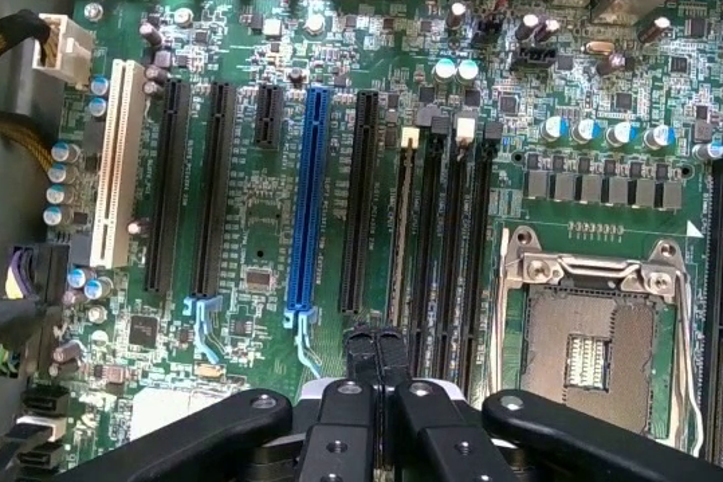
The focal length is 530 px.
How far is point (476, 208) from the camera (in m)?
0.210
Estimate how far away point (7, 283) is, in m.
0.196
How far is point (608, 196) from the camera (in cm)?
20.5
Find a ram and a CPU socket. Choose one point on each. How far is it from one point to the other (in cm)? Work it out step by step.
Ram: pixel (401, 234), depth ≈ 21.4 cm
CPU socket: pixel (586, 341), depth ≈ 20.8 cm
Gap across the image ≈ 8.4 cm
Depth gap = 21.4 - 20.8 = 0.6 cm
Total distance = √(gap across the image² + depth gap²) = √(8.4² + 0.6²) = 8.4 cm
